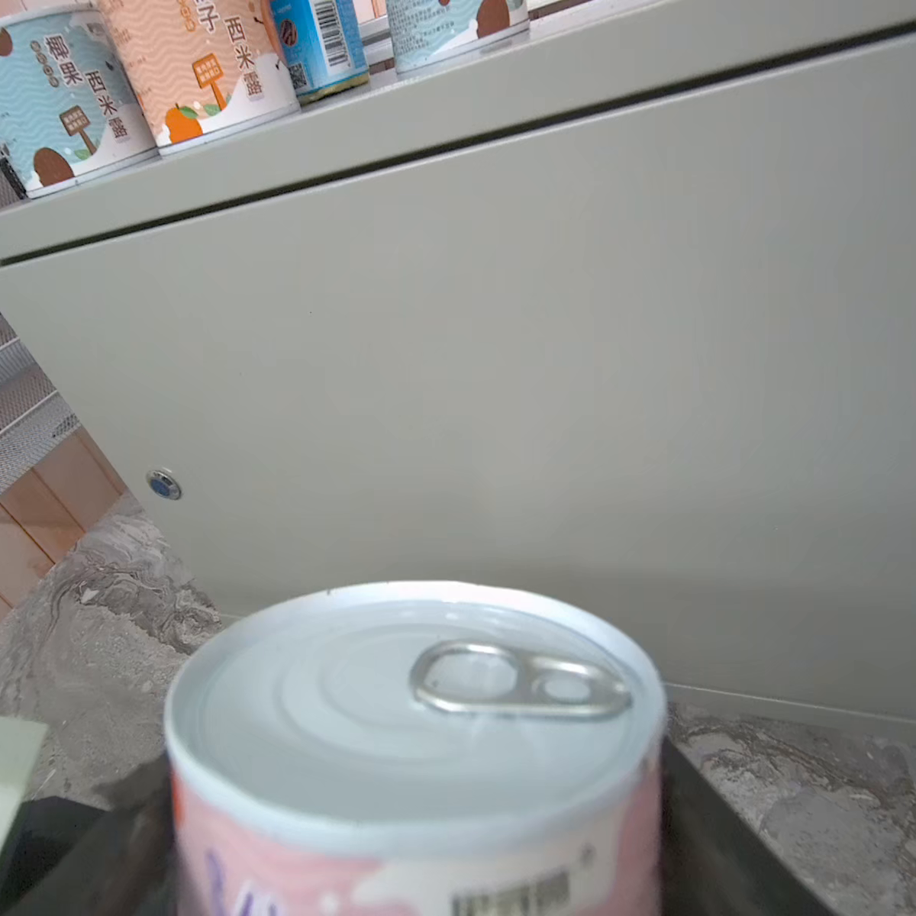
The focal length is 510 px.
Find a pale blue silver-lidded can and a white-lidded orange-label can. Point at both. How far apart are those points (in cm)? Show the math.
Pale blue silver-lidded can: at (37, 65), depth ~ 23.1 cm
White-lidded orange-label can: at (200, 52), depth ~ 21.7 cm
Difference across the image ~ 7.9 cm
Depth difference = 23.1 - 21.7 = 1.4 cm
Distance = sqrt(difference across the image**2 + depth difference**2) = sqrt(7.9**2 + 1.4**2) = 8.0 cm
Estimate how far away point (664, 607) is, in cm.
28.6
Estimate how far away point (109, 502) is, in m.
0.774
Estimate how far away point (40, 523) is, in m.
0.689
